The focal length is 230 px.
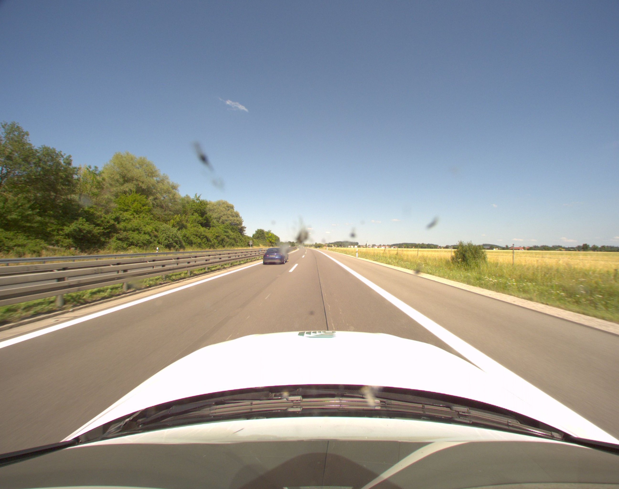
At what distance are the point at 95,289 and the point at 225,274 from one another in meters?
6.08

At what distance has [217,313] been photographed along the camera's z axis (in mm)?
5347

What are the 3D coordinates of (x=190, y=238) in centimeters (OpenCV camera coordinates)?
(-2453, -83, 4595)

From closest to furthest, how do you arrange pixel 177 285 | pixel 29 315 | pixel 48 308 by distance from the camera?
1. pixel 29 315
2. pixel 48 308
3. pixel 177 285

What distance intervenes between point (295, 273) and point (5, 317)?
32.1ft

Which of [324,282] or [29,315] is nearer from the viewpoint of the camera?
[29,315]

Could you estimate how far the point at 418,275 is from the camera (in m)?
11.7

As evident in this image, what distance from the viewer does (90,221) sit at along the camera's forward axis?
26763 mm

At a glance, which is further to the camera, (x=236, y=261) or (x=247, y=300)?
(x=236, y=261)

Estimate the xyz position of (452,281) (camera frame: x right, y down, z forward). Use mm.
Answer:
(5715, 1572, 9519)

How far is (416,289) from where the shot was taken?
25.6ft

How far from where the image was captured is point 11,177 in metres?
21.7

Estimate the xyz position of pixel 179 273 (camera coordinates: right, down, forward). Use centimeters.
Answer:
(-662, 150, 1143)

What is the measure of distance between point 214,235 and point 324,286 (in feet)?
191

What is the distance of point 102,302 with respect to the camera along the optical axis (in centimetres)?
668

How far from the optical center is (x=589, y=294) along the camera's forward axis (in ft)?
22.2

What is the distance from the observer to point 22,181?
23555 millimetres

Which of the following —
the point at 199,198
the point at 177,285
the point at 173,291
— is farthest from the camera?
the point at 199,198

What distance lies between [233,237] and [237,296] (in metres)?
71.7

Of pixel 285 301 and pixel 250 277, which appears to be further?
pixel 250 277

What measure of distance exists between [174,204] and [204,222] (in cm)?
1286

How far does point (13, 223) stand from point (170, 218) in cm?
2688

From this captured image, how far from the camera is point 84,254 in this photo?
77.8 feet
